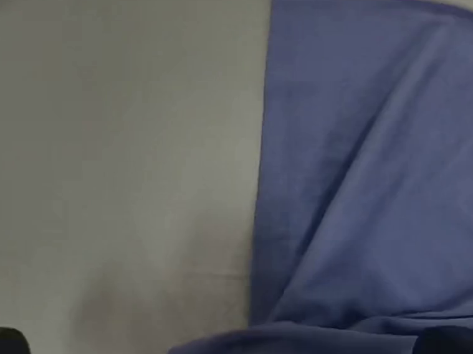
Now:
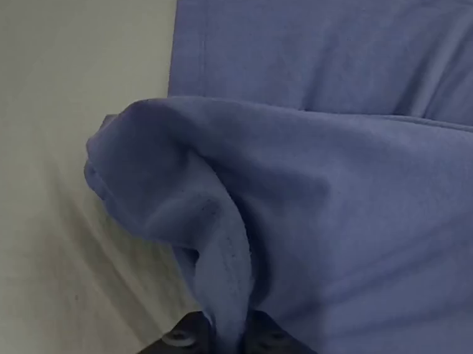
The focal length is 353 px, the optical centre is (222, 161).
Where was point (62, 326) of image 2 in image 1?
out of view
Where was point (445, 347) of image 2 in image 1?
out of view
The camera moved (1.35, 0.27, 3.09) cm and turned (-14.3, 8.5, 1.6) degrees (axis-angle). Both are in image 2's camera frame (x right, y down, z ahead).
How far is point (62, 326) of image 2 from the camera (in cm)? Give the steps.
In image 1: out of view, so can't triangulate
Estimated depth ≈ 12.9 cm
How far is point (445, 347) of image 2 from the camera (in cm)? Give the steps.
In image 1: out of view, so can't triangulate
Estimated depth ≈ 12.9 cm
